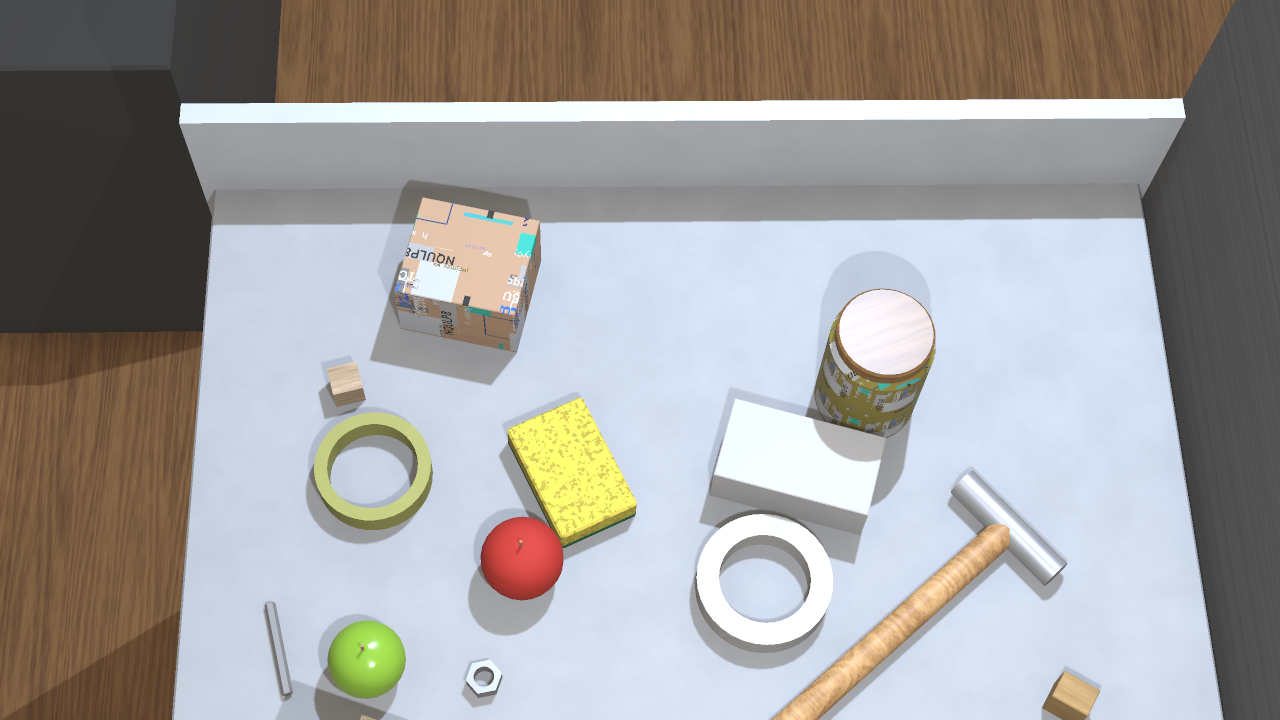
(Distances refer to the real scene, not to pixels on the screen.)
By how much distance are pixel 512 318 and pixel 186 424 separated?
3.794ft

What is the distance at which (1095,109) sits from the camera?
1.660 m

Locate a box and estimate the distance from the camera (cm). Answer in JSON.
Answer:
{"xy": [468, 274], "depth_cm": 161.5}

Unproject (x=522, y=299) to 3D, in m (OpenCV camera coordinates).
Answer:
(-0.101, -0.052, 1.631)

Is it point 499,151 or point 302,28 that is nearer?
point 499,151

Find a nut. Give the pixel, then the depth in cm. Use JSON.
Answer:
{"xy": [478, 669], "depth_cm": 153.5}

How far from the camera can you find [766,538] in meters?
1.585

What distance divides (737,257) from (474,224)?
9.67 inches

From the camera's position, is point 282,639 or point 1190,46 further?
point 1190,46

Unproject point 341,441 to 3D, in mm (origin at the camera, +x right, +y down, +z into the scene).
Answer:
(-254, 69, 1609)

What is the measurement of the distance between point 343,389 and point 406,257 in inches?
4.92

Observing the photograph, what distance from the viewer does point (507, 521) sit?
1547 mm

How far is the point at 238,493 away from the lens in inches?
63.14

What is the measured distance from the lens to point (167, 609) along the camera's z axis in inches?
99.12

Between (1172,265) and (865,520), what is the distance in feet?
1.267

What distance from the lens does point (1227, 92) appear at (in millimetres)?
1555

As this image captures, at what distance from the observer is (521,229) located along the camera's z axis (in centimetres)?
163.5

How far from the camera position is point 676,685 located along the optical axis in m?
1.545
